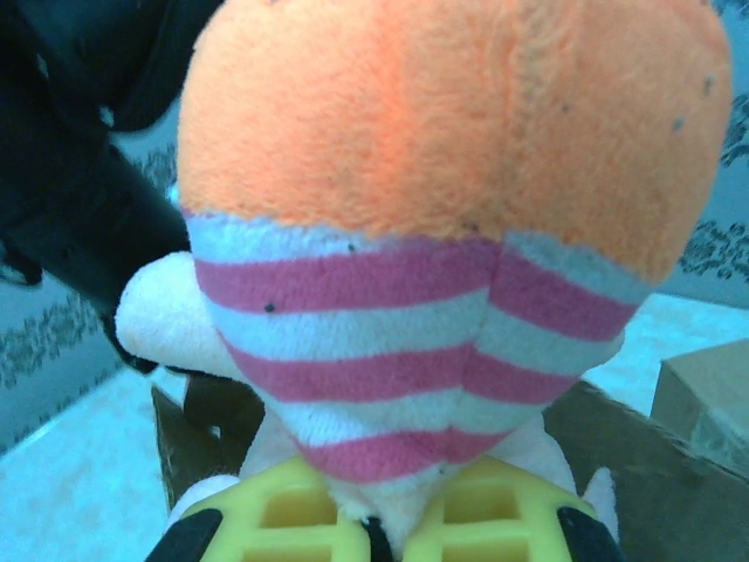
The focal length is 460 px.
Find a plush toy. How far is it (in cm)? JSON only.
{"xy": [445, 234], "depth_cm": 5.1}
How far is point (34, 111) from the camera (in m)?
0.147
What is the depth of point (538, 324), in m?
0.058
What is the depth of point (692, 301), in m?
0.551
